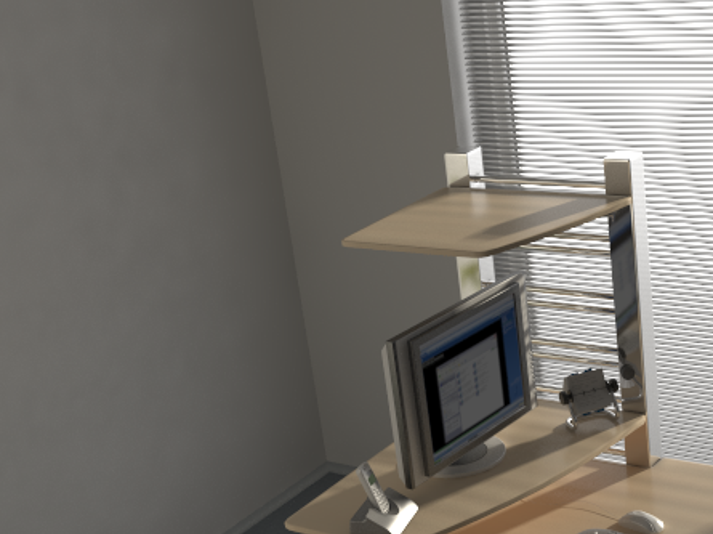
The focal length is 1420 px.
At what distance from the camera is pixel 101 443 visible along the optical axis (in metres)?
4.68

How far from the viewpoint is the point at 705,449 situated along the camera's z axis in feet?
15.3

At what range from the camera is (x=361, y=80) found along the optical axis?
195 inches

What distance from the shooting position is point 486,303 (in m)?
3.43

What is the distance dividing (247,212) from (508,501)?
216 centimetres

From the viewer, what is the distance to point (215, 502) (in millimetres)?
5150

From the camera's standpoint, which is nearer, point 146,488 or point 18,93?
point 18,93

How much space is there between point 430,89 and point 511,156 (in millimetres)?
366

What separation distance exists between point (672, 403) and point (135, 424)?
180 centimetres

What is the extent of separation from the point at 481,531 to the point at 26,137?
1.88 metres

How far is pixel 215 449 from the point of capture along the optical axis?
16.8 feet

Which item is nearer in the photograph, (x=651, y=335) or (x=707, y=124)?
(x=651, y=335)

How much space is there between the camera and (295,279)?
5.42 metres

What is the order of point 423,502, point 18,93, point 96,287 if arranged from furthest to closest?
point 96,287
point 18,93
point 423,502

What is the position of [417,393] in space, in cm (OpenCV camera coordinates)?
(14, 29, 327)

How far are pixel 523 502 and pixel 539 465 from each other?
0.66 ft

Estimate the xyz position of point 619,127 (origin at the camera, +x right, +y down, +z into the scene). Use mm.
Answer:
(825, -436, 4474)

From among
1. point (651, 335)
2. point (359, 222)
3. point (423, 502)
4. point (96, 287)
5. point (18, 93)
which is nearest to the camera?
point (423, 502)

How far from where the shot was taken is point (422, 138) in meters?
4.87

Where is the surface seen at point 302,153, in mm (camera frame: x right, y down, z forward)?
(-196, -410, 5214)

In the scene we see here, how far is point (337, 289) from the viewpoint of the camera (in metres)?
5.33

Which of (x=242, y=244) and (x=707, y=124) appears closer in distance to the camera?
(x=707, y=124)

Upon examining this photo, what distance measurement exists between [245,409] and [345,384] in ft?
1.41
